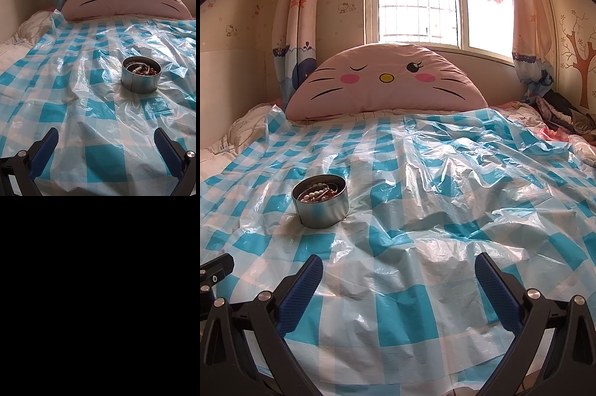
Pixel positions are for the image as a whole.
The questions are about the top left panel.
Seen from the camera, the round grey metal tin at x=140, y=83 lies at a depth of 0.246 m.
The vector from pixel x=187, y=34 to the round grey metal tin at x=140, y=83 has a length of 0.583 m.
In this photo, of pixel x=35, y=114 and pixel x=130, y=30, the one closer to the camera is pixel x=35, y=114.
The z-distance from the camera to pixel x=187, y=34 is 0.472 m.
Judging by eye, pixel x=59, y=12 is 0.603 m from the camera.
Of pixel x=150, y=97 and pixel x=62, y=3, the one with the larger depth is pixel x=62, y=3.
A string stretched from pixel x=130, y=30 to pixel x=59, y=12 would measure 0.476 m.
The distance between the camera and pixel x=130, y=33 comes out to 0.528 m.
